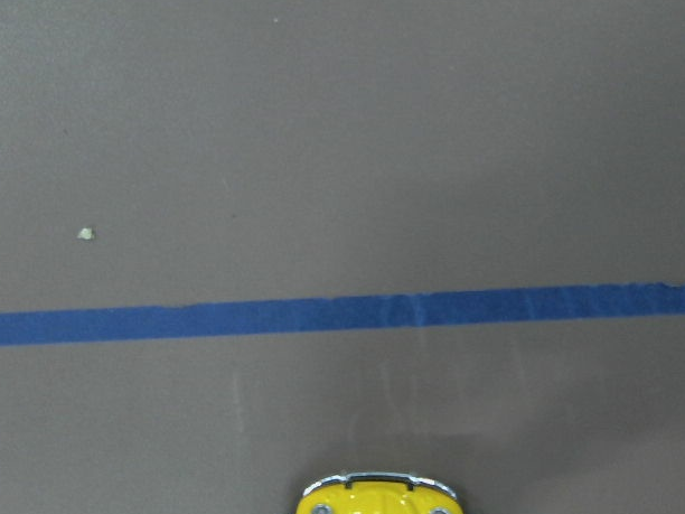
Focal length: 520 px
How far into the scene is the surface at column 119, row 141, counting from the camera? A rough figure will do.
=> Approximately 16 centimetres.
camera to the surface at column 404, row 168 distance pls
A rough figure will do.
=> Somewhere near 16 centimetres.
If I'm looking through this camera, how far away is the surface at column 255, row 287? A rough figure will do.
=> Around 16 centimetres.
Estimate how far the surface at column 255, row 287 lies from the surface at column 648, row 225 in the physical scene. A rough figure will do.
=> The distance is about 12 centimetres.
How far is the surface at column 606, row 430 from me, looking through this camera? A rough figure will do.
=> I'd say 16 centimetres.
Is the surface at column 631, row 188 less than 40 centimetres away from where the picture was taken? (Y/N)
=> Y
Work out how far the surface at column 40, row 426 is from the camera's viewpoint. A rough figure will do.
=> Estimated at 16 centimetres.
